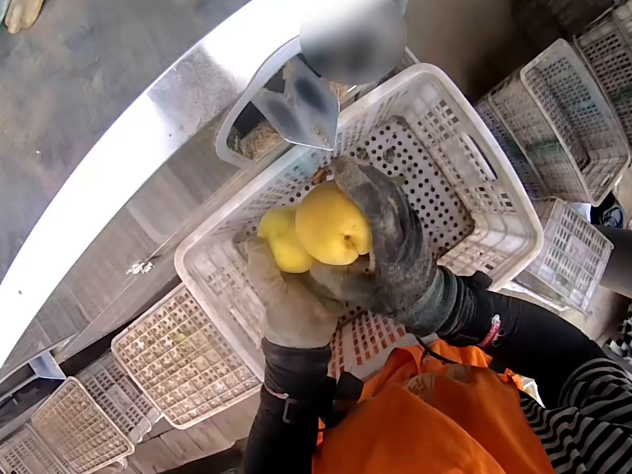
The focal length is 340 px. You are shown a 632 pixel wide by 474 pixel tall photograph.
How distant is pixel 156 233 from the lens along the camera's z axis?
49.4 cm

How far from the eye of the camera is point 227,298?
56.1 centimetres

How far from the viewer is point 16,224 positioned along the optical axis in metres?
0.201

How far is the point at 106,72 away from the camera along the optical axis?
187mm

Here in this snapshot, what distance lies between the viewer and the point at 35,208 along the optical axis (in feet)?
0.654

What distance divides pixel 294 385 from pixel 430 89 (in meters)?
0.485

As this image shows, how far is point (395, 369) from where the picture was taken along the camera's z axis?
458 mm

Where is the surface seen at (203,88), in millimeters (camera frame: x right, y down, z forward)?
(-73, -102, 206)

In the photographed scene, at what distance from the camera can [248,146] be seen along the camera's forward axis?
1.353 ft

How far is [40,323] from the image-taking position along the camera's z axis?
0.777 m

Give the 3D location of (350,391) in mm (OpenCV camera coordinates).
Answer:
(41, 166, 341)

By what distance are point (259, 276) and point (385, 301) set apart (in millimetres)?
116

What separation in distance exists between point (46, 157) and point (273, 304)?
0.239m

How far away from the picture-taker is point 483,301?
29.6 cm

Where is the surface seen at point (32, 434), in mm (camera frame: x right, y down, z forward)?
(-1114, 783, 818)

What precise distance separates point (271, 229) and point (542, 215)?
1.083 metres

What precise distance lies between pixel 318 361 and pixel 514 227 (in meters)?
0.449
